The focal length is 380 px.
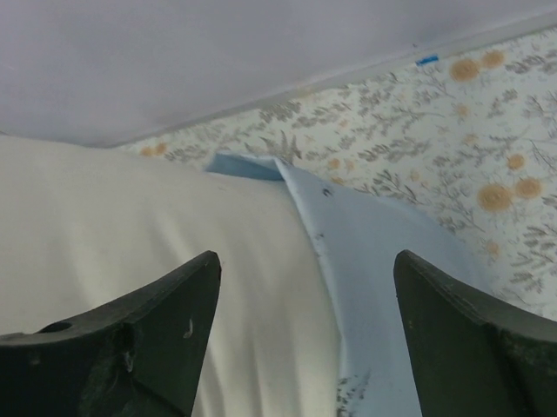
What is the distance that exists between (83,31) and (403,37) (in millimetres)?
470

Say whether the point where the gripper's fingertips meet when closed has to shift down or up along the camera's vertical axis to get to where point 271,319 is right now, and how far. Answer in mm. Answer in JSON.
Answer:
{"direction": "down", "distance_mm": 40}

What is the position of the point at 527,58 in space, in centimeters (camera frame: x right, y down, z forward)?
(34.7, -20.9, 49.5)

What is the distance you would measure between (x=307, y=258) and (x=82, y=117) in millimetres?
695

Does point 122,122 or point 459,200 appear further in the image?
point 122,122

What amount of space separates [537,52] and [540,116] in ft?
0.33

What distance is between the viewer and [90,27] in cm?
55.5

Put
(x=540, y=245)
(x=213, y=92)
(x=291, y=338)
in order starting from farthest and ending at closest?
(x=213, y=92) → (x=540, y=245) → (x=291, y=338)

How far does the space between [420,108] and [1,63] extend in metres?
0.66

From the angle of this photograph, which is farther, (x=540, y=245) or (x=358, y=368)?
(x=540, y=245)

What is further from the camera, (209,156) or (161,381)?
(209,156)

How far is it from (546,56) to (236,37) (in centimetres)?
44.0

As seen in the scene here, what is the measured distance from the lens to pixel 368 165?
55.9cm

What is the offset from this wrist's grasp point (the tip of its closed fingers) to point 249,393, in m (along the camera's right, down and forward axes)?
(-0.025, 0.070, 0.033)

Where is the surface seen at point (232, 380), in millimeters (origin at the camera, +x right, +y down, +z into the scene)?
(-21, 81, 179)

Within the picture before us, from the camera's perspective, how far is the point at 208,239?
0.22 metres

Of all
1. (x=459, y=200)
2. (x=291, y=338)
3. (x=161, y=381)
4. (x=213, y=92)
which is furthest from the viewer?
(x=213, y=92)

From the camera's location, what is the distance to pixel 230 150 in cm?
69.3

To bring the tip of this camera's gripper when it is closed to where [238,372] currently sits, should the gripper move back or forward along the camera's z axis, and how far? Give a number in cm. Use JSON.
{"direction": "forward", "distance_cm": 3.3}

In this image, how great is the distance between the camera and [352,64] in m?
0.62

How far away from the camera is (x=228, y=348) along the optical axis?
0.600ft

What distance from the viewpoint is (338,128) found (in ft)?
1.98

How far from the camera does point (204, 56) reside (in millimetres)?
609

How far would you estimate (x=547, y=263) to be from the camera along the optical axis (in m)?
0.41

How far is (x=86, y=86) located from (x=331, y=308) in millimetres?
638

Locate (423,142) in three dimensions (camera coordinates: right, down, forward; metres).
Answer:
(0.210, -0.095, 0.529)

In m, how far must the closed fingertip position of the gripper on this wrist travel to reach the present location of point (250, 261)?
0.07
